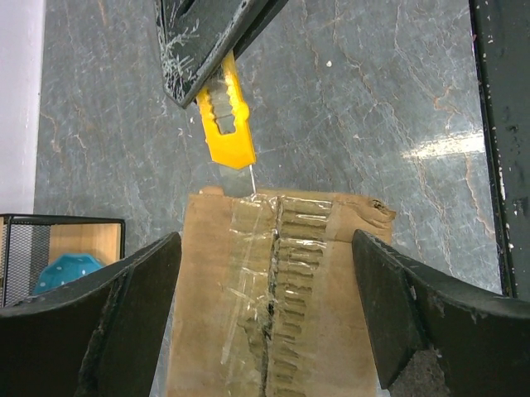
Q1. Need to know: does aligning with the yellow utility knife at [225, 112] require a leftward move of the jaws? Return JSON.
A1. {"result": true}

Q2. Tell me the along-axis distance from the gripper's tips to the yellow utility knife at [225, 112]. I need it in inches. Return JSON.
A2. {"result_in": 2.0}

